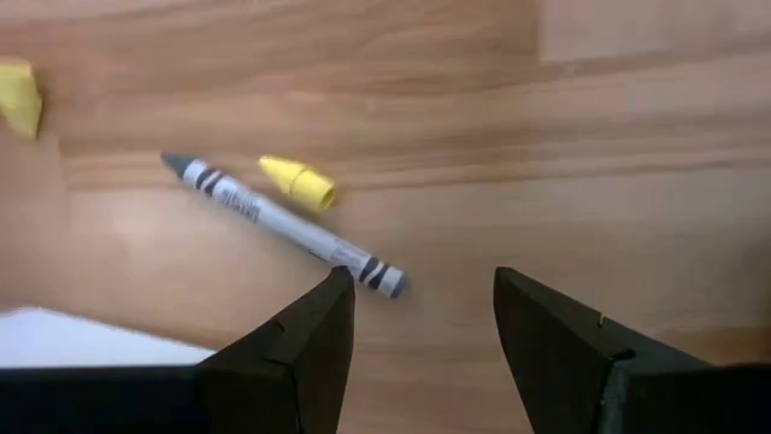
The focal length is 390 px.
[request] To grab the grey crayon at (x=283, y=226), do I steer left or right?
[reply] Left
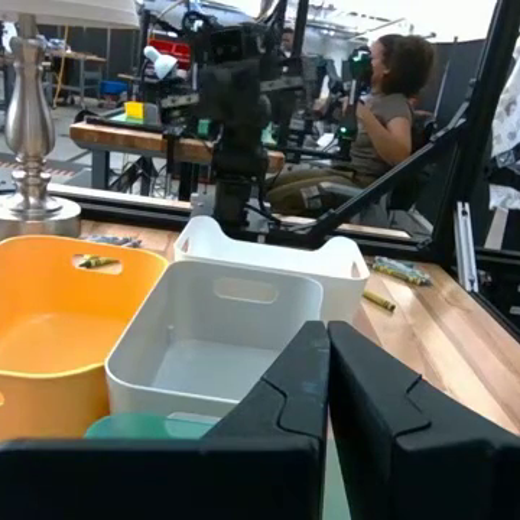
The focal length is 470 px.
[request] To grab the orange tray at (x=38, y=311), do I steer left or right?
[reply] Left
